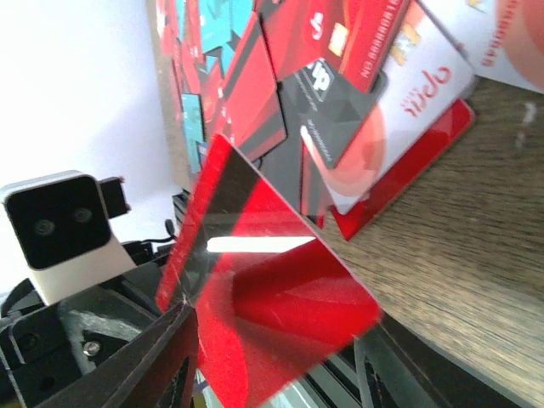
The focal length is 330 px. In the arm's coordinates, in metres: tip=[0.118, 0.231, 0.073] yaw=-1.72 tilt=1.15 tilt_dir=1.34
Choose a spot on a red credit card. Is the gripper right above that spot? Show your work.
Red credit card: pixel (456, 121)
Where the gripper would land: (275, 323)
Error right in the picture ≈ -0.001 m
Error up in the picture ≈ 0.054 m
Picture right, in the arm's axes = (cos(yaw), sin(yaw)) = (cos(-1.72), sin(-1.72)) = (-0.149, -0.989)
Picture up, in the arm's axes = (-sin(yaw), cos(yaw)) = (0.989, -0.149)
Move = error right × picture right + error up × picture up = -0.001 × (-0.149, -0.989) + 0.054 × (0.989, -0.149) = (0.054, -0.007) m
Goal = tip + move = (0.118, 0.231) + (0.054, -0.007) = (0.172, 0.224) m
Distance to move = √(0.054² + (-0.007)²) = 0.054 m
Lined up (within 0.02 m)? 0.054 ≥ 0.02, so no
